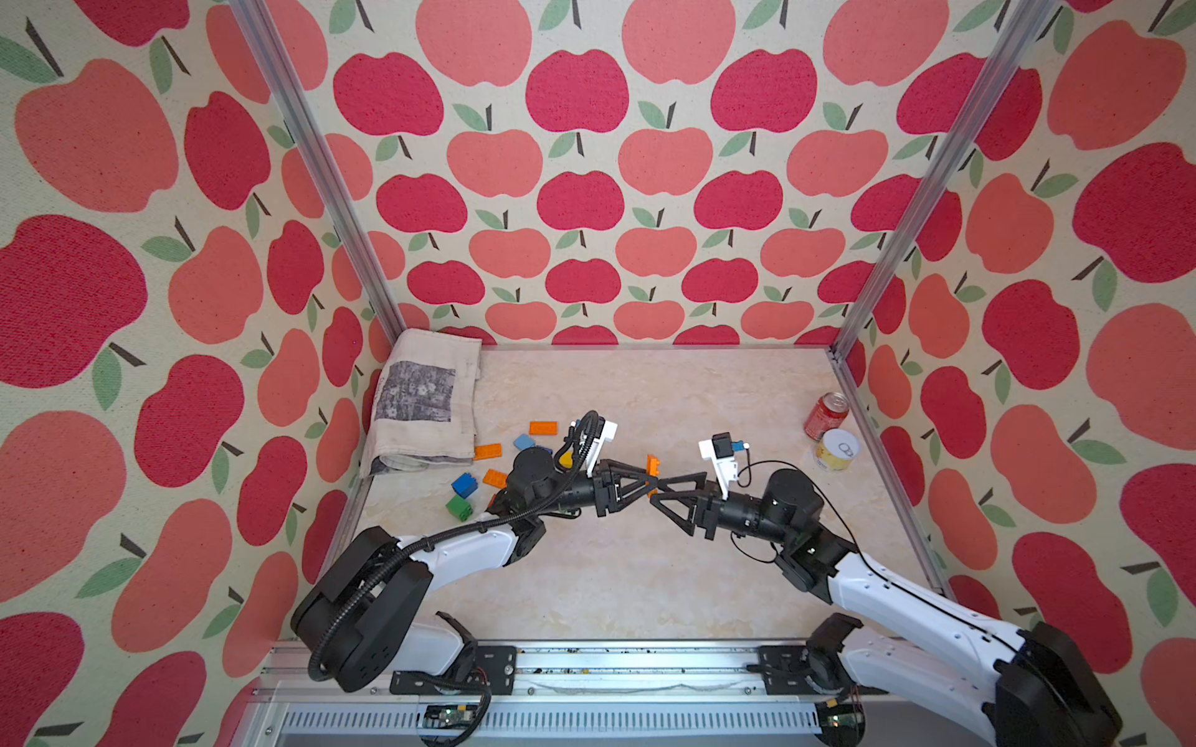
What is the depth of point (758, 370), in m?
1.187
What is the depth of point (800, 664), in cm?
75.0
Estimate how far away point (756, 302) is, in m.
1.173
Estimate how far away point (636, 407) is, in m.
1.115
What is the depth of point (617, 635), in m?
0.790
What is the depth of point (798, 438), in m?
1.054
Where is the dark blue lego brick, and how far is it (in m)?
(464, 485), 0.952 m
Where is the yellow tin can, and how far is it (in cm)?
(836, 448), 96.1 cm
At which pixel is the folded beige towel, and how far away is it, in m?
(422, 415), 1.019 m
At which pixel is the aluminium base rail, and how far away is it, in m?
(564, 693), 0.729 m
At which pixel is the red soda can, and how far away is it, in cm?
(828, 413), 96.8 cm
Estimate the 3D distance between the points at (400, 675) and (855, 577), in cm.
70.8
